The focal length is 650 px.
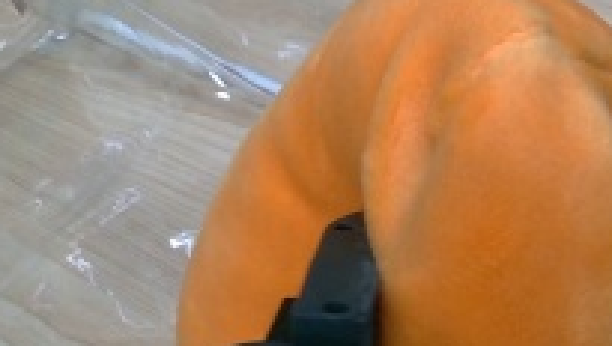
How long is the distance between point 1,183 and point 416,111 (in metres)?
0.238

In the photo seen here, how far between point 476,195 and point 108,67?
27.5 centimetres

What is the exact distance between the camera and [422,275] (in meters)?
0.075

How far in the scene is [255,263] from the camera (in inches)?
5.44

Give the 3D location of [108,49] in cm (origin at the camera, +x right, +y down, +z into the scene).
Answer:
(-8.8, -5.6, 32.9)

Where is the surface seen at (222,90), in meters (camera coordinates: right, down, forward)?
(-0.034, -0.035, 0.297)

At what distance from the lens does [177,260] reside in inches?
9.49

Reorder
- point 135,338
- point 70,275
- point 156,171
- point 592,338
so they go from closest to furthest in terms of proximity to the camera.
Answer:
point 592,338, point 135,338, point 70,275, point 156,171

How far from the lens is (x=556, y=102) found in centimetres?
7.2

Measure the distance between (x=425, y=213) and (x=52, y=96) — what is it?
269mm

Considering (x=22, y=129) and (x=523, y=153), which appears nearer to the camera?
(x=523, y=153)

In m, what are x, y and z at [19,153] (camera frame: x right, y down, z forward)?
(-0.114, -0.007, 0.293)

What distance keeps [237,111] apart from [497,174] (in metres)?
0.222

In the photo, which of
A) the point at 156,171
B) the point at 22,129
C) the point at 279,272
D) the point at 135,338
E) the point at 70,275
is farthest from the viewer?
the point at 22,129

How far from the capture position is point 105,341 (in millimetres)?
224

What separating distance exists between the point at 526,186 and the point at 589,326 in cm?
1.7

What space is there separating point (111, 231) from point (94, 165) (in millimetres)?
37

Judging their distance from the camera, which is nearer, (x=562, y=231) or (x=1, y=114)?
(x=562, y=231)

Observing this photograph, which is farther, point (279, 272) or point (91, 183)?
point (91, 183)

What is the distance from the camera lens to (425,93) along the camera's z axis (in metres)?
0.085

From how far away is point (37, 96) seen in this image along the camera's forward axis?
315 mm

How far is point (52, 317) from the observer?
235mm

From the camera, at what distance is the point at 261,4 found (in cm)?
33.5
